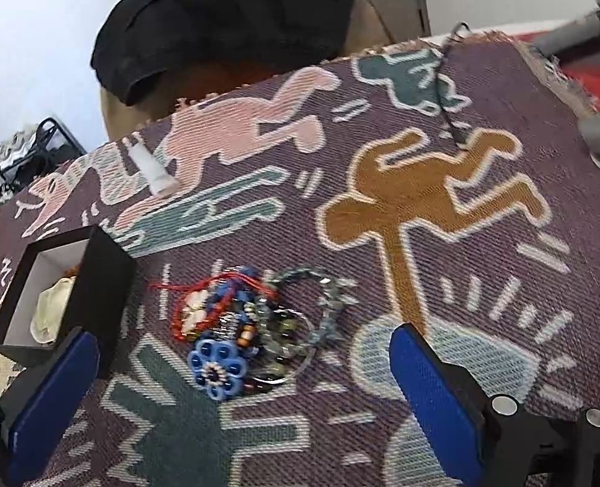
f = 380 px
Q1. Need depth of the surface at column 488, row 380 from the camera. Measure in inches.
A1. Depth: 7.3 inches.

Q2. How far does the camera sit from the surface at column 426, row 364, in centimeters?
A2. It's 9.6 centimeters away.

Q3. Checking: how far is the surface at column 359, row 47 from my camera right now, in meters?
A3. It's about 0.525 meters away.

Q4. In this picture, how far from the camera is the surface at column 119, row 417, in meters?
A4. 0.232 meters.

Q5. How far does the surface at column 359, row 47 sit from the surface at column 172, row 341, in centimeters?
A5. 49.9 centimeters

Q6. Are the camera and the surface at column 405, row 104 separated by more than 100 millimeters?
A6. Yes

